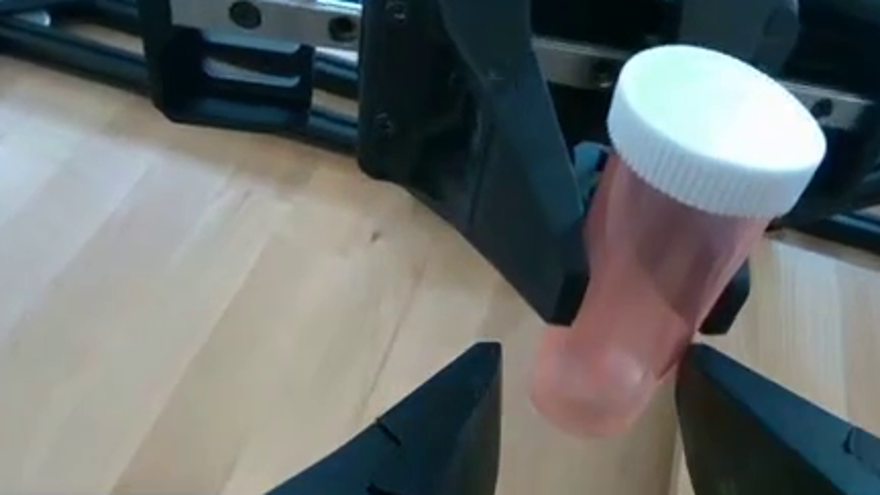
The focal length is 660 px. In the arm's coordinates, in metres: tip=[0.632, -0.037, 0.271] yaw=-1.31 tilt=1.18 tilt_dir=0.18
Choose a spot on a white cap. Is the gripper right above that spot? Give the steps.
White cap: at (718, 139)
Spot straight below the gripper: (588, 380)
Gap right in the picture ≈ 0.004 m
Gap up in the picture ≈ 0.003 m
Picture right, in the arm's axes = (cos(yaw), sin(yaw)) = (cos(-1.31), sin(-1.31)) = (0.258, -0.966)
Picture up, in the arm's axes = (-sin(yaw), cos(yaw)) = (0.966, 0.258)
Move = gap right * picture right + gap up * picture up = 0.004 * (0.258, -0.966) + 0.003 * (0.966, 0.258) = (0.004, -0.003) m
Goal = tip + move = (0.632, -0.037) + (0.004, -0.003) = (0.636, -0.040) m
Length of the move = sqrt(0.004^2 + (-0.003)^2) = 0.005 m
Lined up (within 0.02 m)? 0.005 < 0.02, so yes
